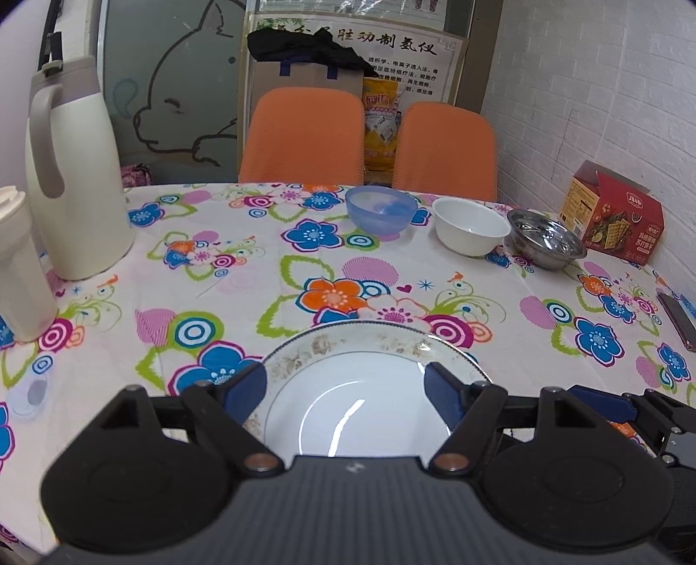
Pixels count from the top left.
how far is the red cracker box at pixel (617, 217) from the point at (528, 105) in real life
28.3 inches.
Between the point at (191, 105) and the point at (239, 89), how far is it?
10.0 inches.
From this vantage point, how far off is the red cracker box at pixel (617, 217)?
18.7 inches.
